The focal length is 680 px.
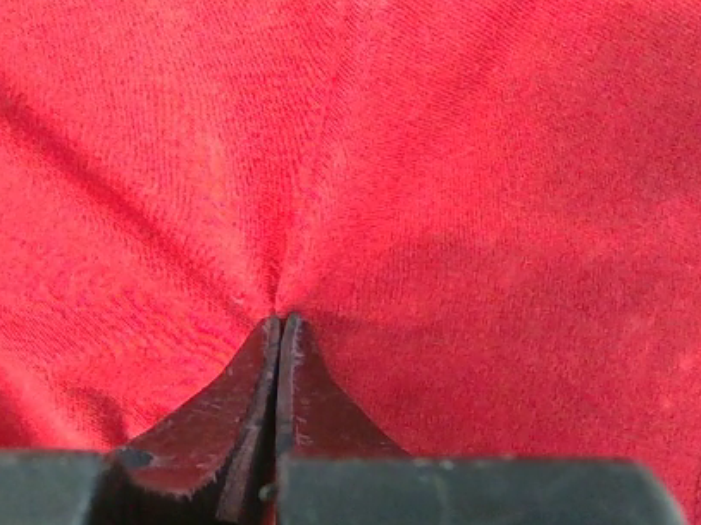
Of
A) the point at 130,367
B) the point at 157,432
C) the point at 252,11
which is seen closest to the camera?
the point at 157,432

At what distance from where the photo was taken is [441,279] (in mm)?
137

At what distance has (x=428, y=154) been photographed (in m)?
0.13

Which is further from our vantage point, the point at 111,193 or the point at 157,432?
the point at 111,193

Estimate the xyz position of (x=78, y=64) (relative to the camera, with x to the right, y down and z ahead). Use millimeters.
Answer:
(-53, -39, 129)

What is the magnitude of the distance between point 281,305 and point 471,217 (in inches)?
1.63

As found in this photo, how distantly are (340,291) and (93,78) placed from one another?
0.211 ft

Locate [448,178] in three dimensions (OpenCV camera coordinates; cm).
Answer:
(1.9, -1.6, 13.3)

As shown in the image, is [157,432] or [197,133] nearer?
[157,432]

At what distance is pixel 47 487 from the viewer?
0.03 m

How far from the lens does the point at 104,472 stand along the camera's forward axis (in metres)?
0.03

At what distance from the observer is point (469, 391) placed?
0.14 m

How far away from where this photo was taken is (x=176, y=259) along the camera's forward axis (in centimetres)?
13.6

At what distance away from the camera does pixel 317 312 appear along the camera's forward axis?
138 millimetres

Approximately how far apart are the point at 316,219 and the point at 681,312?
76mm

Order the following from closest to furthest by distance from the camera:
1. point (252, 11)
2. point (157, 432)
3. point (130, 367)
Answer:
point (157, 432) < point (252, 11) < point (130, 367)

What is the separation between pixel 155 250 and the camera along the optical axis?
136 millimetres

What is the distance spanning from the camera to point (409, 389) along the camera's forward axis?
14.4 cm

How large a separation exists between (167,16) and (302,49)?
27 millimetres

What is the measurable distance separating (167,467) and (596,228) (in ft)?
0.32

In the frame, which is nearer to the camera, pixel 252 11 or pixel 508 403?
pixel 252 11

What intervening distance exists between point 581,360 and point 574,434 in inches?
0.66

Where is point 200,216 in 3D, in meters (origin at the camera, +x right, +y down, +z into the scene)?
(-0.030, -0.009, 0.133)
